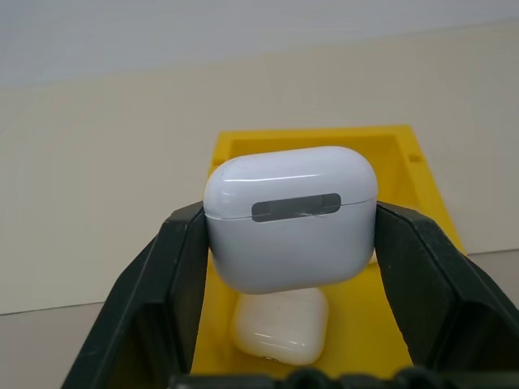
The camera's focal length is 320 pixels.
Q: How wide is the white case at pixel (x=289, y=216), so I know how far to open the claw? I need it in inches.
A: around 2 inches
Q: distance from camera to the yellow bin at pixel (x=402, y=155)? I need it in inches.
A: around 7 inches
